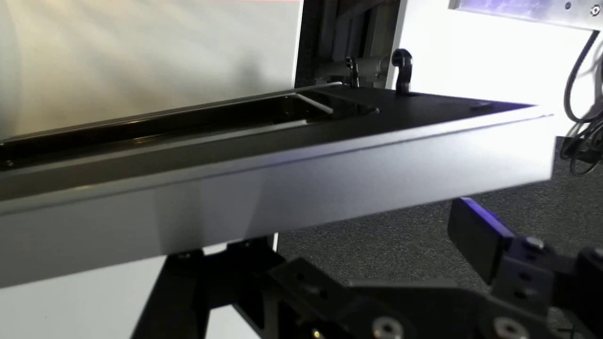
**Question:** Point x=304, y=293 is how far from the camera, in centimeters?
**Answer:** Around 8.3 cm.

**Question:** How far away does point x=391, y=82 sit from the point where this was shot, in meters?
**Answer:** Around 0.514 m.

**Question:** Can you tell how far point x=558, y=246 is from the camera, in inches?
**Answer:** Around 64.4 in.

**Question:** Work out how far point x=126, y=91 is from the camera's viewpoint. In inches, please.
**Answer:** Around 12.7 in.

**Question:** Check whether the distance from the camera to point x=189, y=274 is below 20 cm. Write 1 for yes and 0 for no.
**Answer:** 1

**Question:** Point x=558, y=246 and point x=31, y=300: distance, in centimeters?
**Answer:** Around 207.5 cm.

